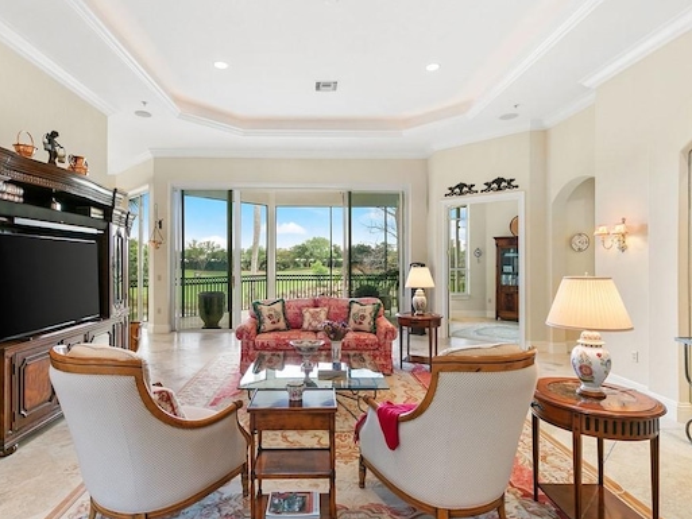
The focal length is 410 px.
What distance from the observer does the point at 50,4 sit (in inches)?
116

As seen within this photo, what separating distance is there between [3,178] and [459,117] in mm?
5178

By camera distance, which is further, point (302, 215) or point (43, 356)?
point (302, 215)

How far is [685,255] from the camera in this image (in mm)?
3583

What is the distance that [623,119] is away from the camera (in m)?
4.12

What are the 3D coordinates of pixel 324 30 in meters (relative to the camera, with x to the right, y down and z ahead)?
(-0.20, -2.09, 3.68)

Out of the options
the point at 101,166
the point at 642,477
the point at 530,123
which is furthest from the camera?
the point at 530,123

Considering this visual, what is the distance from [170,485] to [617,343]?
425cm

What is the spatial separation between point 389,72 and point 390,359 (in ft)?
10.8

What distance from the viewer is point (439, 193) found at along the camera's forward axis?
692cm

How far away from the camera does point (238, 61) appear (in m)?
4.23

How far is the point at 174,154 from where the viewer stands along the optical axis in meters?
6.97

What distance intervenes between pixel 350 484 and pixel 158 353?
13.9 ft

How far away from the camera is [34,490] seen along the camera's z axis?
7.81 ft

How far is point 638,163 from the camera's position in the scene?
13.0ft

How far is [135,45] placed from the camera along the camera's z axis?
3910 mm

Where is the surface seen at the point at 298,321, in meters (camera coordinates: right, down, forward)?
(-0.62, 0.79, 5.20)

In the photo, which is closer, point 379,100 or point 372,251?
point 379,100

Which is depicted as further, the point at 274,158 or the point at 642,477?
the point at 274,158

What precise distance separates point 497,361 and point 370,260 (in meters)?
5.80

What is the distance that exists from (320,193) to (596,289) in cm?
576

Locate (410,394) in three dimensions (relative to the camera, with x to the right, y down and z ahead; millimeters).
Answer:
(646, 1368, 4202)

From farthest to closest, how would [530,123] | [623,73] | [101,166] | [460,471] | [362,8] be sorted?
1. [530,123]
2. [101,166]
3. [623,73]
4. [362,8]
5. [460,471]
